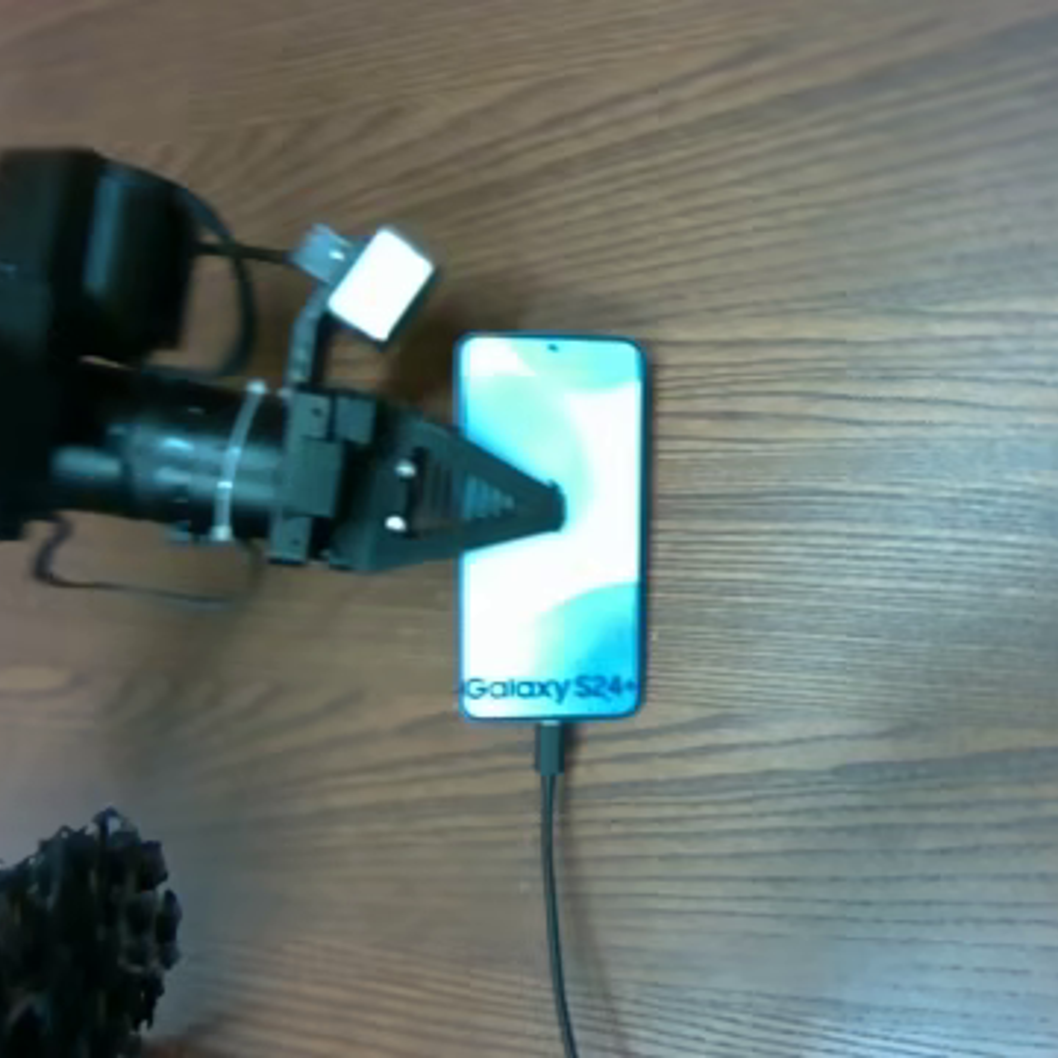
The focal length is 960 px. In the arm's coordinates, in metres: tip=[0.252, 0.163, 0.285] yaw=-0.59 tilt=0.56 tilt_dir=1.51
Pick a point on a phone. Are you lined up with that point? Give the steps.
Phone: at (553, 612)
Going straight down, the gripper lands at: (880, 652)
Error right in the image ≈ -0.132 m
Error up in the image ≈ 0.014 m
Image right, in the arm's axes = (cos(yaw), sin(yaw)) = (cos(-0.59), sin(-0.59)) = (0.831, -0.556)
Image up, in the arm's axes = (-sin(yaw), cos(yaw)) = (0.556, 0.831)
Move = error right × image right + error up × image up = -0.132 × (0.831, -0.556) + 0.014 × (0.556, 0.831) = (-0.102, 0.085) m
Target = tip + move = (0.252, 0.163) + (-0.102, 0.085) = (0.150, 0.248) m
Length of the move = √((-0.102)² + 0.085²) = 0.133 m
Lined up (within 0.02 m)? 0.133 ≥ 0.02, so no
